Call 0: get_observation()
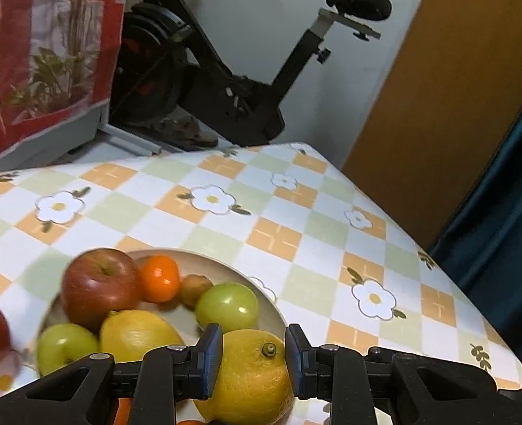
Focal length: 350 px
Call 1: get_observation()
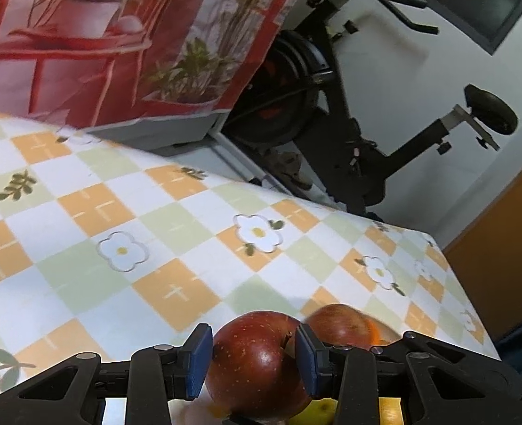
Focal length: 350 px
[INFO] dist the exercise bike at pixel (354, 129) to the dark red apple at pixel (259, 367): 987 millimetres
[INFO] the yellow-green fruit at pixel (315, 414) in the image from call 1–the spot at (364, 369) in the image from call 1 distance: 146 millimetres
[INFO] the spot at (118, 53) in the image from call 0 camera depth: 1170 millimetres
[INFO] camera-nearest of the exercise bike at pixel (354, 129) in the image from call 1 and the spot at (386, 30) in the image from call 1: the exercise bike at pixel (354, 129) in the image from call 1
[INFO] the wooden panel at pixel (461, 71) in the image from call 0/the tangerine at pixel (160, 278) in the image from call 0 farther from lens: the wooden panel
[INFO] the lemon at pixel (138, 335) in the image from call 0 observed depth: 189 millimetres
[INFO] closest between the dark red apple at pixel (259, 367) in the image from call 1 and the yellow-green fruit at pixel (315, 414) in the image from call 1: the dark red apple
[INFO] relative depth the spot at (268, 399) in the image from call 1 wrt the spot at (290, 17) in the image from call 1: -1073 millimetres
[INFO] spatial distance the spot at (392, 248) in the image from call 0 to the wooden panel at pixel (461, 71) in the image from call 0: 491 millimetres
